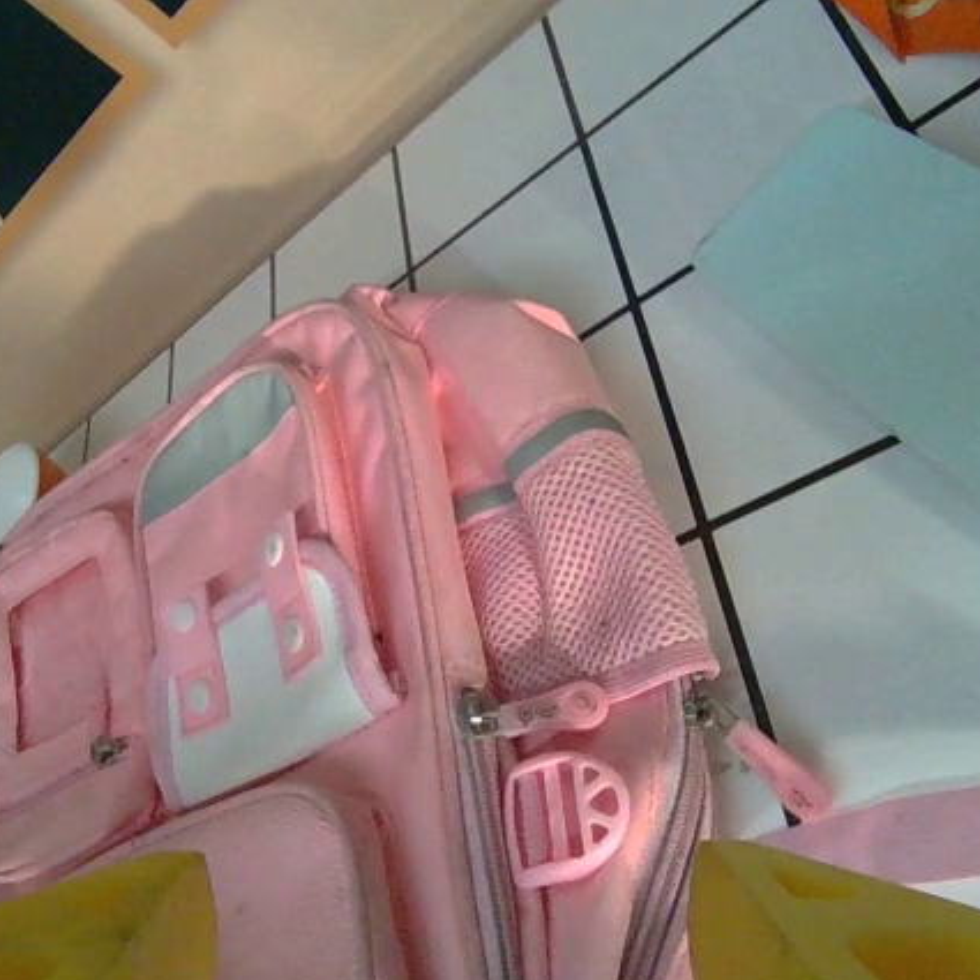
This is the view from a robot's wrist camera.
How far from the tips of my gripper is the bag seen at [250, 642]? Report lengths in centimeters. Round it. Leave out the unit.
25
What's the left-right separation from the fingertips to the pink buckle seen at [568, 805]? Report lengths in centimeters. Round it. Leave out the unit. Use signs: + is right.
4
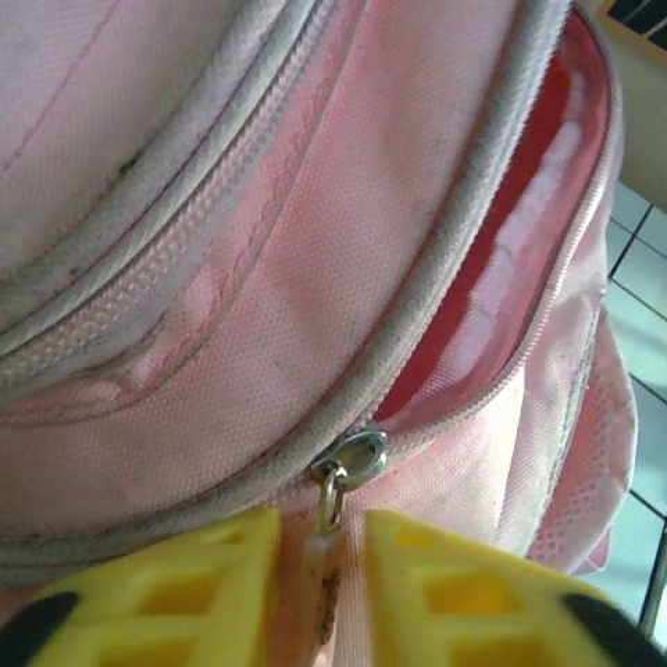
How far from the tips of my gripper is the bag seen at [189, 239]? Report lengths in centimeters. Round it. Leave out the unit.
5
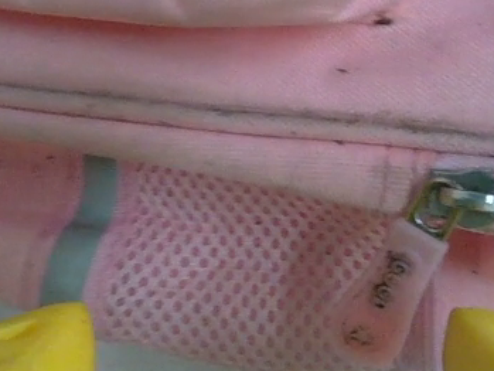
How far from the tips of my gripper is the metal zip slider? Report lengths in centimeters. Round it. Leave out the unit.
4
